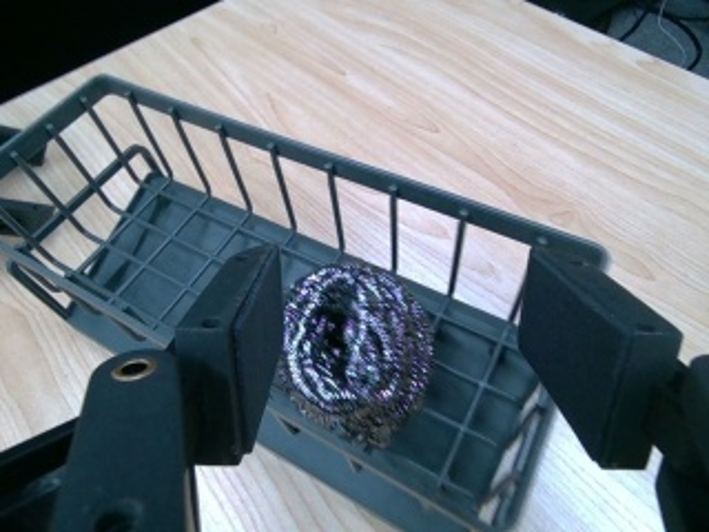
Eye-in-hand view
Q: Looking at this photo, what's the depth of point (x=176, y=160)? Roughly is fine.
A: approximately 34 centimetres
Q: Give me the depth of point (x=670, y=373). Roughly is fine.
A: approximately 7 centimetres
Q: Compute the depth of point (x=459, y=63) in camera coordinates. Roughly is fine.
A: approximately 37 centimetres
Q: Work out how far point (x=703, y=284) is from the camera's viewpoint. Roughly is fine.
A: approximately 25 centimetres
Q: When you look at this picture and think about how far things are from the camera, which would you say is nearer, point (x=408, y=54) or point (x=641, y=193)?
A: point (x=641, y=193)
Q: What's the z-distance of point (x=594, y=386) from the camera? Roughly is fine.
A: approximately 8 centimetres
